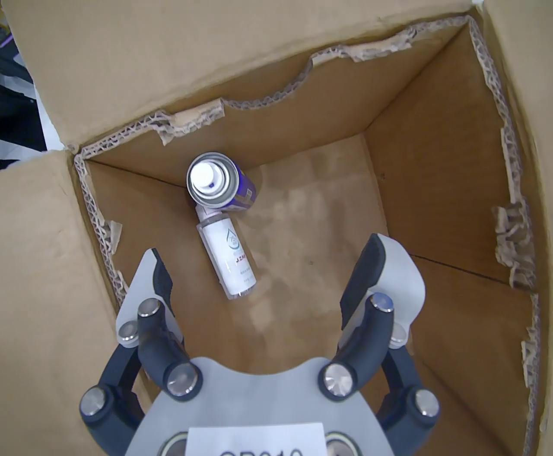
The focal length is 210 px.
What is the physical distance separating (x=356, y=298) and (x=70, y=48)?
0.616 ft

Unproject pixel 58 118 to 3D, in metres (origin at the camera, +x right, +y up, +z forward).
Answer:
(-0.112, 0.058, 0.102)

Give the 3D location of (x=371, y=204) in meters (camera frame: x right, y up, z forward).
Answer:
(0.118, 0.027, 0.245)

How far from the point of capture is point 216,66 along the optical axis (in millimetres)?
96

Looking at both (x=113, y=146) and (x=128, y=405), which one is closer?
(x=128, y=405)

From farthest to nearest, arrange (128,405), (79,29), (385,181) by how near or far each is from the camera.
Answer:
(385,181)
(79,29)
(128,405)

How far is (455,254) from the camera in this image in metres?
0.151

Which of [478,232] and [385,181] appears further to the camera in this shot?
[385,181]

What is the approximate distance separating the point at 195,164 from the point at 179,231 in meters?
0.074

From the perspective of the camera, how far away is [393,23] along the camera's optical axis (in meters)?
0.091

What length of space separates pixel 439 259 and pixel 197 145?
211 mm

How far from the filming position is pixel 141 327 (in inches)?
2.91

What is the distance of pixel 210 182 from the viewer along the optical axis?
0.150 metres

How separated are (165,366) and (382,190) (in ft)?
0.802

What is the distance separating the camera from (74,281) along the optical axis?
11.3 cm

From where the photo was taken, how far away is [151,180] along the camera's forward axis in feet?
0.584

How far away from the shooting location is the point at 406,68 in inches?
4.78

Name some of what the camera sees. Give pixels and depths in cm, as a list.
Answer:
- spray can (221, 182): 15.5 cm
- open box (433, 172): 15.0 cm
- small white bottle (228, 257): 22.3 cm
